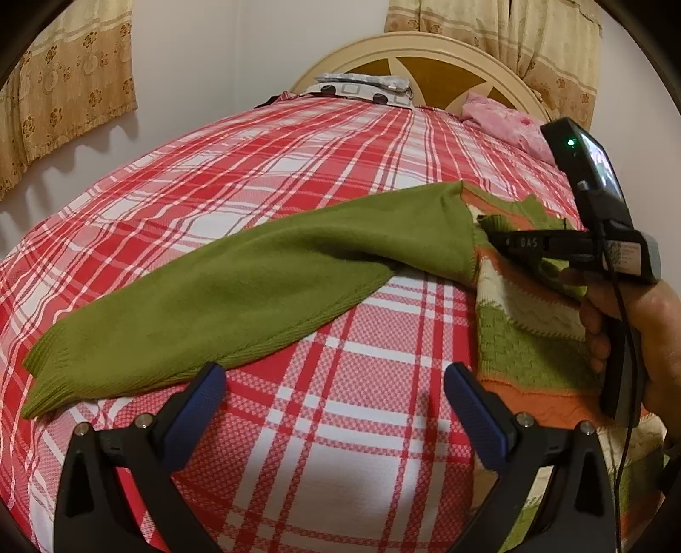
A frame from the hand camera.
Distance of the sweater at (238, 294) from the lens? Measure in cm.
~15.4 centimeters
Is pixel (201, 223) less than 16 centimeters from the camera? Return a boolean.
false
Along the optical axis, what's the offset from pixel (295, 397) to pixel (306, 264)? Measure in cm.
~5.2 centimeters
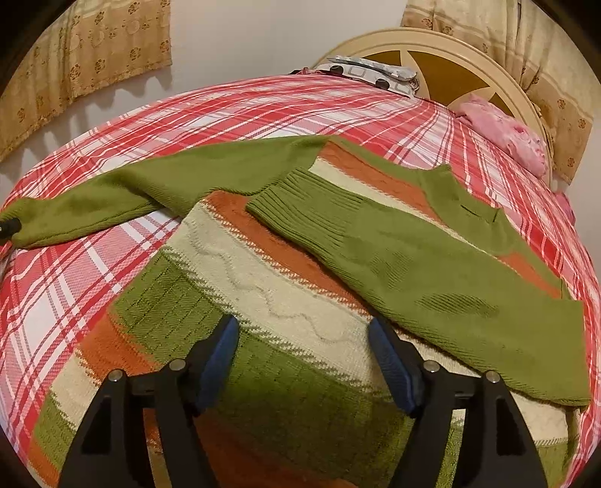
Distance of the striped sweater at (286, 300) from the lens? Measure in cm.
~11.9 centimeters
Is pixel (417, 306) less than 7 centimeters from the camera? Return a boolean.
false
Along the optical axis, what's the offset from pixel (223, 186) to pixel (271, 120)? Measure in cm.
~14.5 centimeters
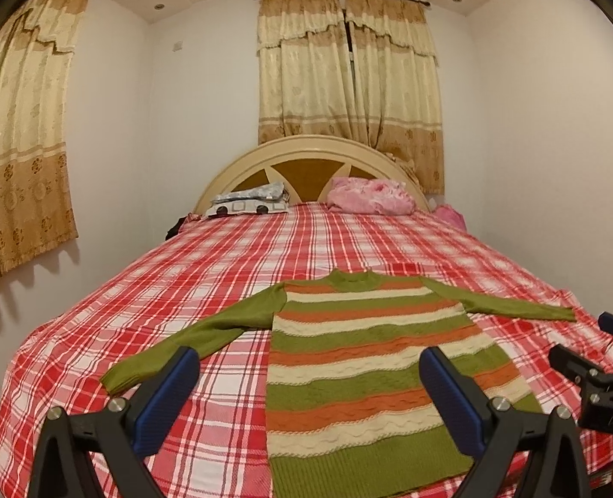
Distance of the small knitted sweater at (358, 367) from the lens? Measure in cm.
~36.4 centimeters
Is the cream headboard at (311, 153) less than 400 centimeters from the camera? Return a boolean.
true
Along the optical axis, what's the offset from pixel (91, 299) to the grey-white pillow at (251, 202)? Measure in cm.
~110.8 centimeters
